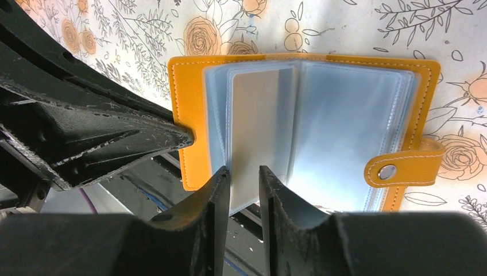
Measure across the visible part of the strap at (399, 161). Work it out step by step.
Real size ≈ 3.8 cm
Opposite edges: (367, 163), (441, 160)
Apparent size = √((441 − 367)² + (163 − 160)²) = 74 px
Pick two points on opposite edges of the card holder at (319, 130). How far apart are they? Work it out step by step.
Real size ≈ 13.2 cm
Opposite edges: (194, 133), (420, 131)
Apparent size = √((420 − 194)² + (133 − 131)²) = 226 px
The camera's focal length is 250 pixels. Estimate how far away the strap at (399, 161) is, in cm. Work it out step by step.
Depth = focal length × real size / apparent size = 250 × 3.8 / 74 = 12.8 cm
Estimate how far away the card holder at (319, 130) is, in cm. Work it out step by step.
Depth = focal length × real size / apparent size = 250 × 13.2 / 226 = 14.6 cm
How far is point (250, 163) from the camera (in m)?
0.15
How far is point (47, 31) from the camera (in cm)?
33.2
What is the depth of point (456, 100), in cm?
12.6
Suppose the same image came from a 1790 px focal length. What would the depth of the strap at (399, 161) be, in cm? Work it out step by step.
Depth = focal length × real size / apparent size = 1790 × 3.8 / 74 = 91.9 cm
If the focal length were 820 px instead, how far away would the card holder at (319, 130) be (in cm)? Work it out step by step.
Depth = focal length × real size / apparent size = 820 × 13.2 / 226 = 47.9 cm
